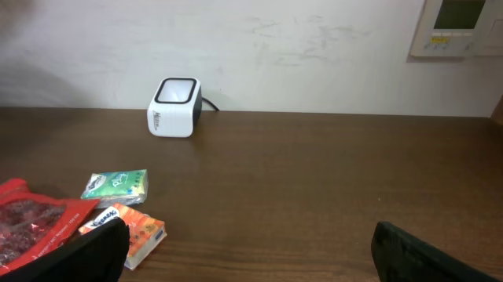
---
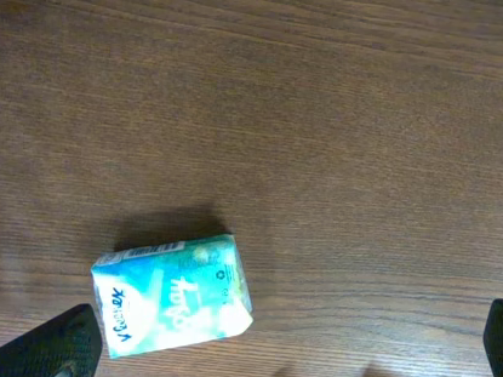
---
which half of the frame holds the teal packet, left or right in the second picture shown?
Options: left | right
left
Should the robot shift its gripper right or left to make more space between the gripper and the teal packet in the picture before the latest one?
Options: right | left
right
